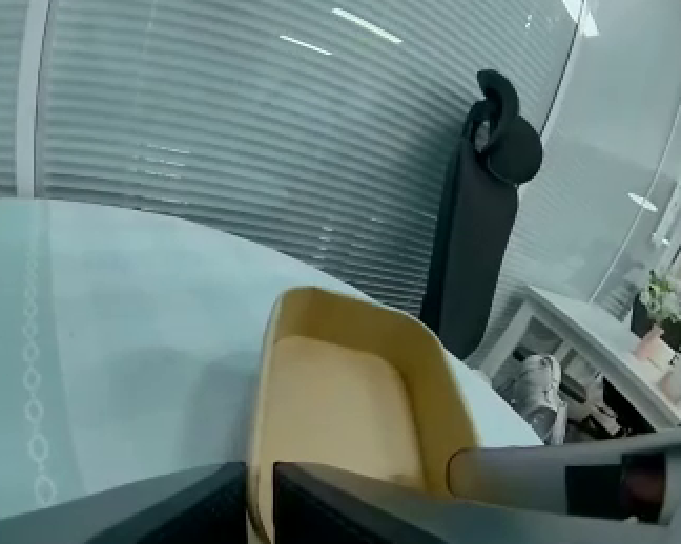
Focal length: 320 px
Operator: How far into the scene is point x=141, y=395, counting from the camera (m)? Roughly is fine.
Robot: 0.17 meters
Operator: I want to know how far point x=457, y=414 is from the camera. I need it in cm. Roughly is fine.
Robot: 17 centimeters
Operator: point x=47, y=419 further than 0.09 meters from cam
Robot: yes
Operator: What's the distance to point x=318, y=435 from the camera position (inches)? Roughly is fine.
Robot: 6 inches
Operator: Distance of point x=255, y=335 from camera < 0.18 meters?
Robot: no
